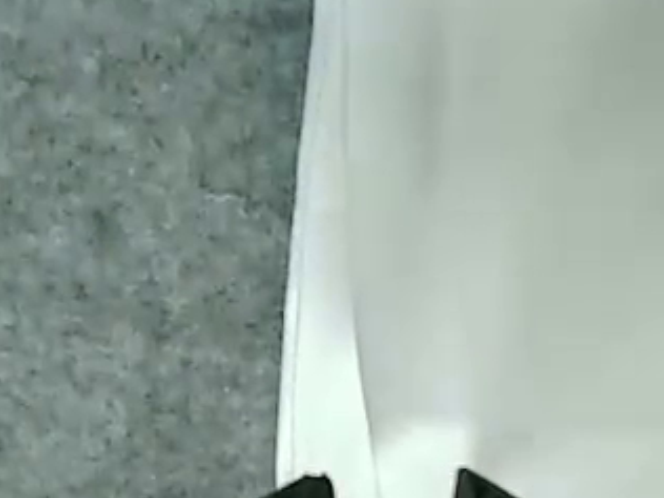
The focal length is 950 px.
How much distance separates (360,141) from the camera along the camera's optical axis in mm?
138

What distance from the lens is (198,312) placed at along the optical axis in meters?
0.156

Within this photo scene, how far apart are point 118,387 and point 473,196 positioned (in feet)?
0.224

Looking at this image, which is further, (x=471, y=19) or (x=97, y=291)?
(x=97, y=291)

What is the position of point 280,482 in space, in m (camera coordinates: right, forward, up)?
(-0.009, 0.166, -0.041)

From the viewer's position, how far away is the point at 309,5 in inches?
5.53

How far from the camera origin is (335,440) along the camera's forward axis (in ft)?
0.502

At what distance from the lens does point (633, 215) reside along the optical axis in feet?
0.445

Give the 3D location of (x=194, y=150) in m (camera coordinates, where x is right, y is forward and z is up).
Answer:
(-0.021, 0.148, 0.015)

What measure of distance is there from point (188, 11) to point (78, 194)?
0.033 meters

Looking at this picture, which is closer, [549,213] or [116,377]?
[549,213]

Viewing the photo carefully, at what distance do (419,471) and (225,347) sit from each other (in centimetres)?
3.8

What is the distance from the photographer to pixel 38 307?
157 mm

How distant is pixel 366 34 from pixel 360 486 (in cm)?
7.0

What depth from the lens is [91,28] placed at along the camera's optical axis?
0.469 ft

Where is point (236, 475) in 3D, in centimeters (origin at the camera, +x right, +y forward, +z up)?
(-1.7, 16.6, -4.0)

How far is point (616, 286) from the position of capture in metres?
0.139

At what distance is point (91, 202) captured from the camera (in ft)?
0.495

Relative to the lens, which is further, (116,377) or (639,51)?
(116,377)

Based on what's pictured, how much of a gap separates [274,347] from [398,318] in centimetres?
2.5
